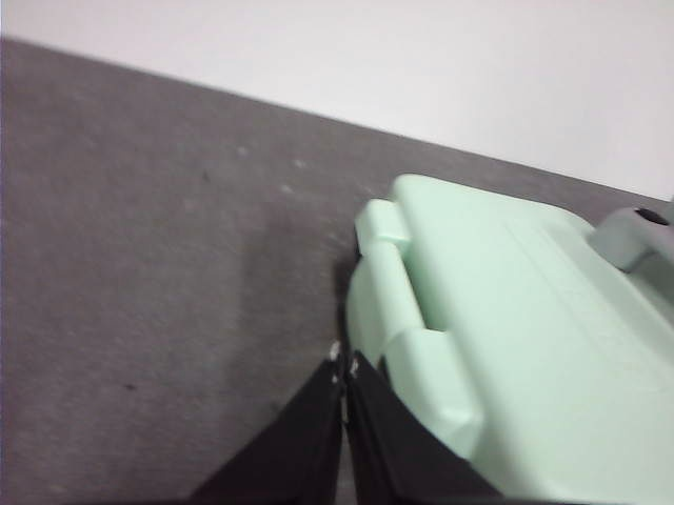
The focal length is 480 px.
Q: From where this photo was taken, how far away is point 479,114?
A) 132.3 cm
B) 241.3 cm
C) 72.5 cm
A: C)
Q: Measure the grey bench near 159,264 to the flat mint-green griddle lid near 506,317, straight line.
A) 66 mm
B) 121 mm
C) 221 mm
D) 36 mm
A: C)
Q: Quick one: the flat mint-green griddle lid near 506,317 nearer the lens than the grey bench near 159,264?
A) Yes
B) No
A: A)
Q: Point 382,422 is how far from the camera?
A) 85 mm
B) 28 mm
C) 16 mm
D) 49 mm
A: A)
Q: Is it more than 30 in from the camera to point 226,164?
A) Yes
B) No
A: B)
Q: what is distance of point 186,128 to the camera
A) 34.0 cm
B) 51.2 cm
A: B)
